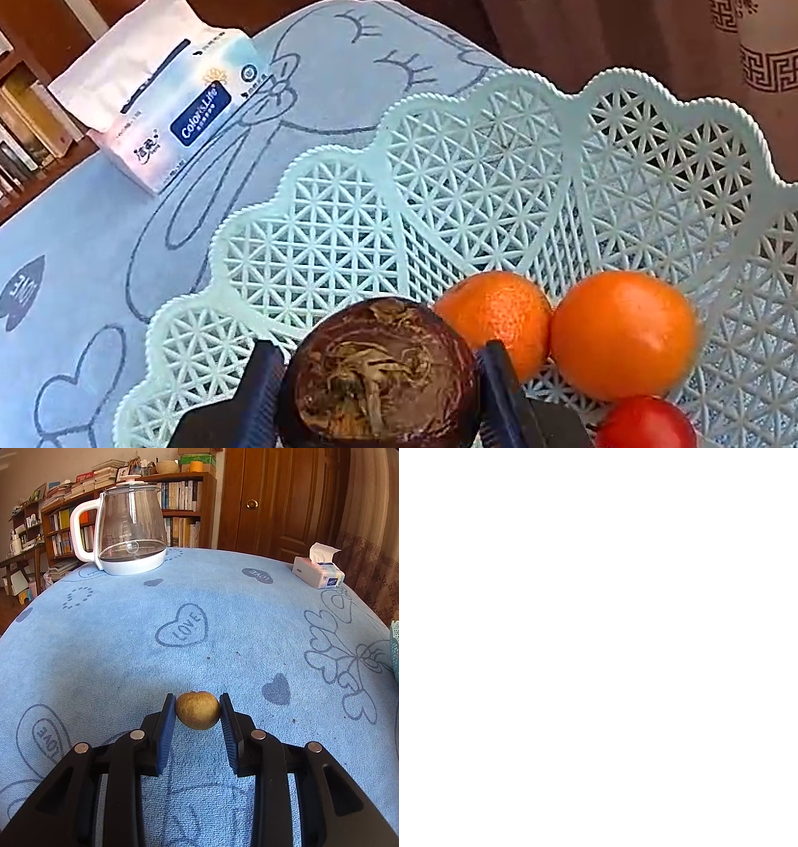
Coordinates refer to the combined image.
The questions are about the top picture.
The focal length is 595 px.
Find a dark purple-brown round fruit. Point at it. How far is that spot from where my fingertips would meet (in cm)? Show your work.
Where the fingertips would meet: at (379, 373), depth ~ 12.9 cm
Dark purple-brown round fruit: at (379, 415), depth ~ 10.1 cm
Forward = object depth - fingertip depth = 10.1 - 12.9 = -2.8 cm
Right of the fingertips ~ 0.0 cm
Down from the fingertips ~ 0.0 cm
Straight-line distance = sqrt(forward**2 + right**2 + down**2) = sqrt((-2.8)**2 + 0.0**2 + 0.0**2) = 2.8 cm
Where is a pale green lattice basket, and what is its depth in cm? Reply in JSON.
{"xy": [719, 195], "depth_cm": 15.0}
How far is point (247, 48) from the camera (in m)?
0.406
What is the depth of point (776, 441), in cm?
11.0
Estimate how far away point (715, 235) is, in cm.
15.2
